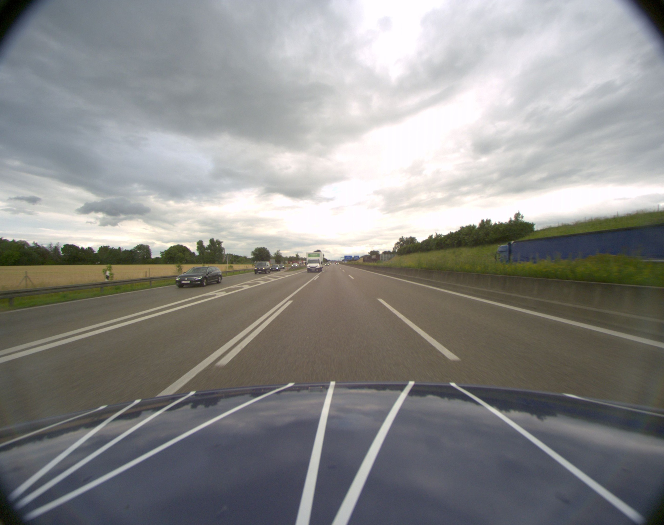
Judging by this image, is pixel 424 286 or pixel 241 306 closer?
pixel 241 306

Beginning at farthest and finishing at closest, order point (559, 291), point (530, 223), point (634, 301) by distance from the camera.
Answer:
1. point (530, 223)
2. point (559, 291)
3. point (634, 301)

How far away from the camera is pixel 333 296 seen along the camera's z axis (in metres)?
11.3

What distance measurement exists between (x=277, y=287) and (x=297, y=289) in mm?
1941

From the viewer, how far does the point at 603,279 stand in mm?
5843

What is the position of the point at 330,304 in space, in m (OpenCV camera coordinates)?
(-0.09, 1.55, 9.17)

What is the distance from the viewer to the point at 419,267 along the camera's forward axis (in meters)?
19.6

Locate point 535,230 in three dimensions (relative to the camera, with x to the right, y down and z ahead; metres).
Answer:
(45.56, -7.77, 52.65)

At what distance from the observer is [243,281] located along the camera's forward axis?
22552mm

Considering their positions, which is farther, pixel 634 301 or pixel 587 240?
pixel 587 240

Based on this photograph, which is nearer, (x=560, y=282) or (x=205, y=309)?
(x=560, y=282)

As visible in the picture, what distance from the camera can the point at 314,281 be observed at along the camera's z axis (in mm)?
19834

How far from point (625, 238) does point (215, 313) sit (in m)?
25.2

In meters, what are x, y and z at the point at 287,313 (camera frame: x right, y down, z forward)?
(-1.52, 1.61, 7.74)

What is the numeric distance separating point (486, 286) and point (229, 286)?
1630 centimetres

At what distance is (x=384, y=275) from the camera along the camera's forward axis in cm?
2708

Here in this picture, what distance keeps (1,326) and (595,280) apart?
54.5ft

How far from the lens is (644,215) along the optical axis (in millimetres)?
33567

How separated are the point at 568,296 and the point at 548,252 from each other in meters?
20.3

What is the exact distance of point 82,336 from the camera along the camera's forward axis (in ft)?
18.8

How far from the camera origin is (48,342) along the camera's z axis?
17.6 ft

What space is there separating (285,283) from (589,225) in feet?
176

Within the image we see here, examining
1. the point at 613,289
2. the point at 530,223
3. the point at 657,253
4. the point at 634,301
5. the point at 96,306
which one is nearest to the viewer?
the point at 634,301
